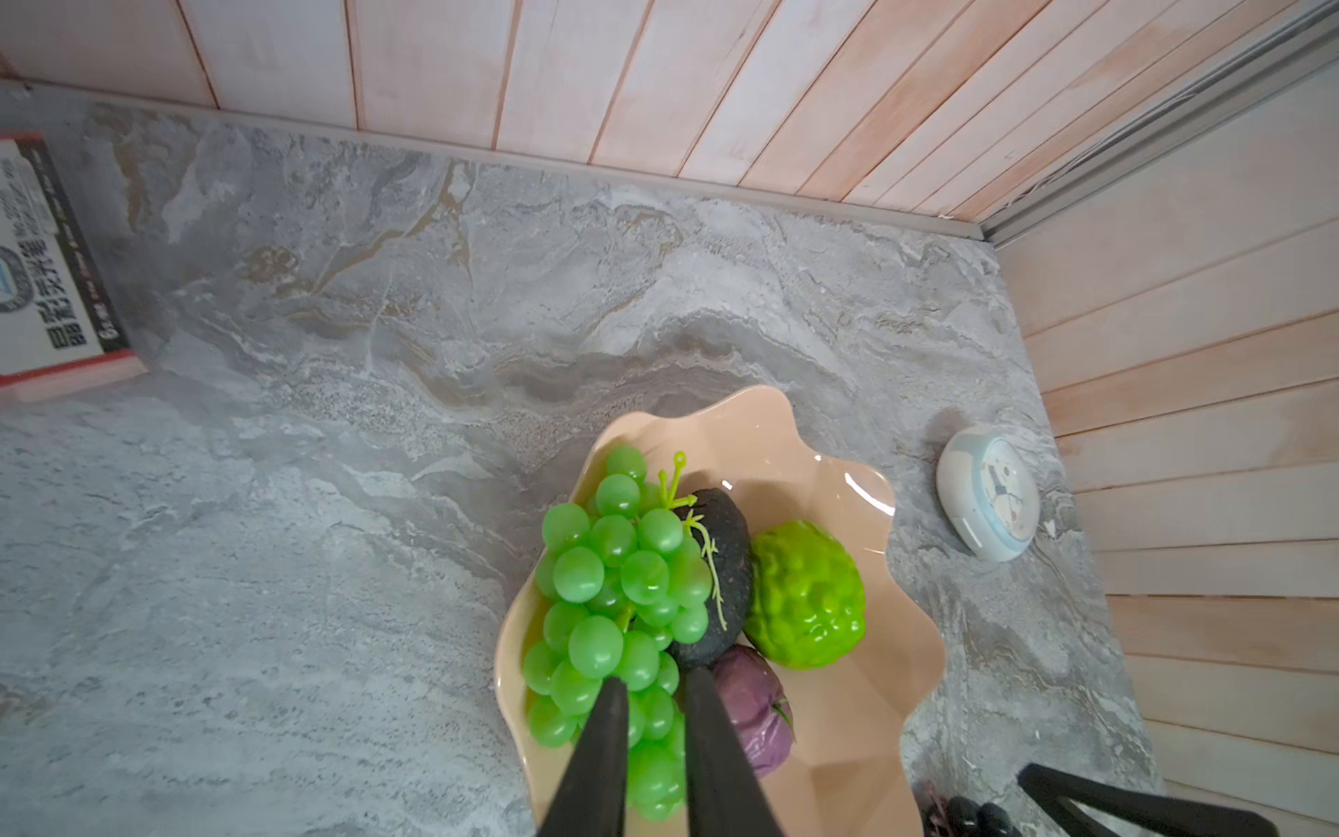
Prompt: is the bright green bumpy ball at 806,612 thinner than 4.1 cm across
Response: no

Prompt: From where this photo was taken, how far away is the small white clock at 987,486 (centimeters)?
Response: approximately 40.6 cm

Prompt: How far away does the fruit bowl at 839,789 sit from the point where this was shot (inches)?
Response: approximately 10.2 in

